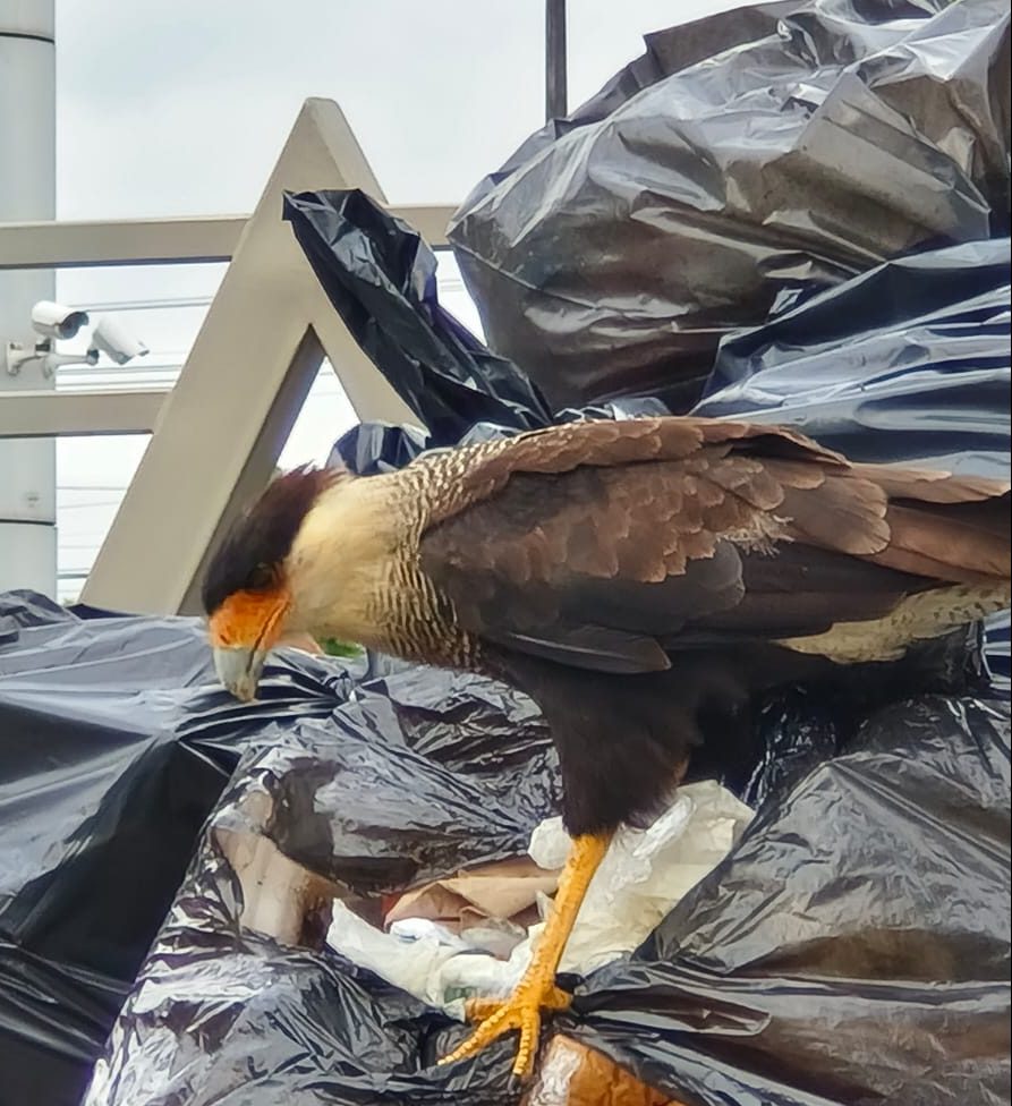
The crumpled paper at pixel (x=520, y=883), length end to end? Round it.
23 cm

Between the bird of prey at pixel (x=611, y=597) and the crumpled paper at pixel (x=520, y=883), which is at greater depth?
the crumpled paper

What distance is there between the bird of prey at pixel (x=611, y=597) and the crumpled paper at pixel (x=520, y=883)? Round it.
27 cm

